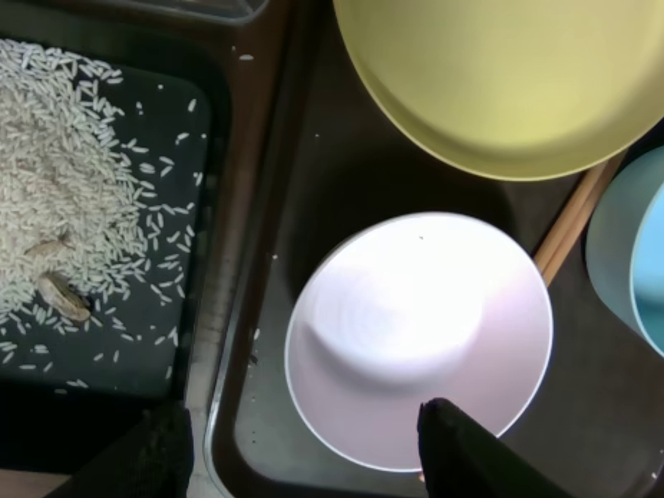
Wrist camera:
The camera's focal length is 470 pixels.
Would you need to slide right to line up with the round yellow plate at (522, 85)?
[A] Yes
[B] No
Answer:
[A] Yes
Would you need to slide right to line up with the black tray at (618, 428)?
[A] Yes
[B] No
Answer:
[A] Yes
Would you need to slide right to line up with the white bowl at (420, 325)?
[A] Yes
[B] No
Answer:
[A] Yes
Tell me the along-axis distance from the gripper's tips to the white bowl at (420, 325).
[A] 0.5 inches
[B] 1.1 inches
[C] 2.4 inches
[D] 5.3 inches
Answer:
[D] 5.3 inches
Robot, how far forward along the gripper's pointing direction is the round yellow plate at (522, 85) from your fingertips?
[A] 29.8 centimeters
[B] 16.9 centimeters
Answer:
[B] 16.9 centimeters
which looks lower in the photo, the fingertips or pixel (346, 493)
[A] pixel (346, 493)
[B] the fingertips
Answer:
[A] pixel (346, 493)
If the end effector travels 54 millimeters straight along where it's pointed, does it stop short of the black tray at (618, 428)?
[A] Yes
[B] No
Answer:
[A] Yes
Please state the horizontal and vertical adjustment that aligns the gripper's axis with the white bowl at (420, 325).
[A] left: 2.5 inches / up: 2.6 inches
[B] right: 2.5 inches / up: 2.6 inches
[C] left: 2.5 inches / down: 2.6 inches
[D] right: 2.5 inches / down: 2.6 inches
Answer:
[D] right: 2.5 inches / down: 2.6 inches
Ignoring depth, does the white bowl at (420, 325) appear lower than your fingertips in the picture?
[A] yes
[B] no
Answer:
[B] no
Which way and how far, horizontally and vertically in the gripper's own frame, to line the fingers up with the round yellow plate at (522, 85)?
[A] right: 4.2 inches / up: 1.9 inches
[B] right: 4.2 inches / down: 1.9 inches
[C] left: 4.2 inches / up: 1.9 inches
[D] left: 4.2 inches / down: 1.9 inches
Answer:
[A] right: 4.2 inches / up: 1.9 inches
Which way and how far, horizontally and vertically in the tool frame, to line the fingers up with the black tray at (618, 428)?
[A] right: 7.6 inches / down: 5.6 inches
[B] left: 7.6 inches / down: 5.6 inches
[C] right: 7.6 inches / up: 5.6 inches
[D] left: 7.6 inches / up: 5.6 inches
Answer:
[A] right: 7.6 inches / down: 5.6 inches
